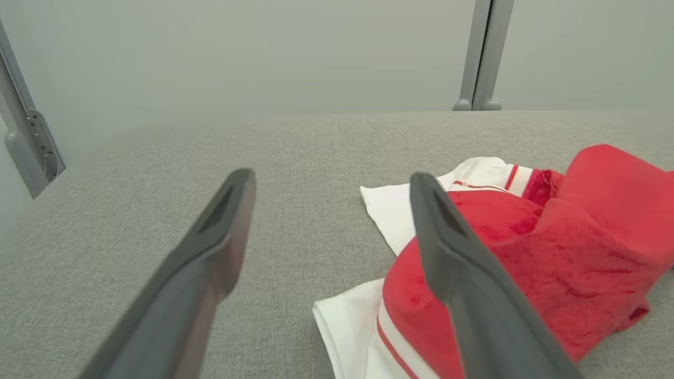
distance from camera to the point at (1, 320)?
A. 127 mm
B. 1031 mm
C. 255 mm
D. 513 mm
C
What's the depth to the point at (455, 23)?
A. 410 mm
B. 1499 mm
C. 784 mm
C
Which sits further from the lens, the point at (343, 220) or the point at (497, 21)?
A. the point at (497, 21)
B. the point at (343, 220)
A
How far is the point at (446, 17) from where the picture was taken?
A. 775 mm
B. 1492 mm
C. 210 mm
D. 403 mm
A
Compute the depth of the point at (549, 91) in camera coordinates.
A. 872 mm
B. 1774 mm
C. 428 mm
A
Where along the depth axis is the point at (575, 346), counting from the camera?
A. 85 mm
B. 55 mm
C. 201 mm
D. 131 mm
C
